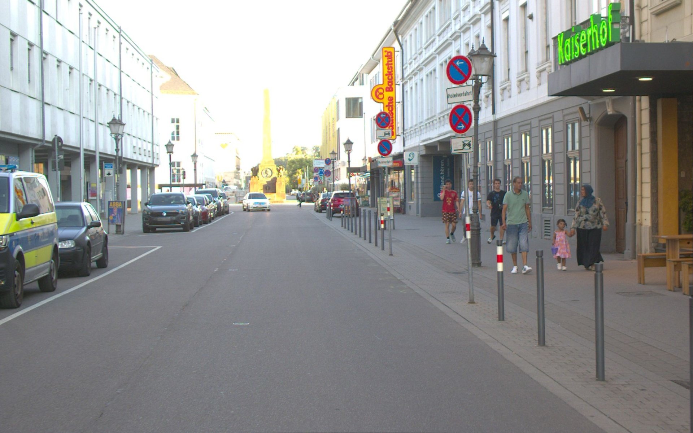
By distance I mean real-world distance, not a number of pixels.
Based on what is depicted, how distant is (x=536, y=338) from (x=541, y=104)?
79.4 ft

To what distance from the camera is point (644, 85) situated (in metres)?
22.5

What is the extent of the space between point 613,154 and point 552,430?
21.9 metres

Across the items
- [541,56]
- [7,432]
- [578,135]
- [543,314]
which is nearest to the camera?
[7,432]

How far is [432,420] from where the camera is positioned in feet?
27.6

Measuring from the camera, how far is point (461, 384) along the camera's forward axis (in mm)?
9987

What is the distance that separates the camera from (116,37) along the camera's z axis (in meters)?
69.8

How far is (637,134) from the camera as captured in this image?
28.3 meters

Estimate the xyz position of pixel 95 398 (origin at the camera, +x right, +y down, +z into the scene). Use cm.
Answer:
(-186, 138, 922)

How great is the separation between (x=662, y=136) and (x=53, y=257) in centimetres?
1253

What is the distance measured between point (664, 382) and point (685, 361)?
134cm

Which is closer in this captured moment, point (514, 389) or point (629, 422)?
point (629, 422)

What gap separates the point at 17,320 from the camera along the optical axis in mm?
15214

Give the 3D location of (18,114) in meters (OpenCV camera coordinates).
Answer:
(-11.66, -3.45, 44.23)

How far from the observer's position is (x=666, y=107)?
81.3 ft

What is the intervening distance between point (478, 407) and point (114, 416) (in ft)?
8.46

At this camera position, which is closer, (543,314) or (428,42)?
(543,314)

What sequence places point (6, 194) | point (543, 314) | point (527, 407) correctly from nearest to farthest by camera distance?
point (527, 407) < point (543, 314) < point (6, 194)

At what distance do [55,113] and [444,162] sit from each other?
75.2 feet

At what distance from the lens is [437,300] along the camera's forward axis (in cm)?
1754

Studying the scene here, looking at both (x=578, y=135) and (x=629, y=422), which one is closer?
(x=629, y=422)

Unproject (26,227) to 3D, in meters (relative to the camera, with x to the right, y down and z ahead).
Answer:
(-4.38, 0.21, 17.08)

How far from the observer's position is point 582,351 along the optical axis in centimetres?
1202
